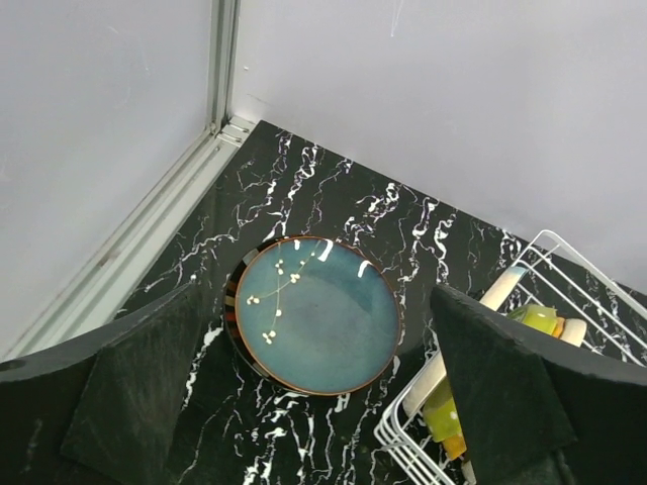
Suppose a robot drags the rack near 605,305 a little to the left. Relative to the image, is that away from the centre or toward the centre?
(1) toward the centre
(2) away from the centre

1

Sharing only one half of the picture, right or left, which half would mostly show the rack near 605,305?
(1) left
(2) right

2

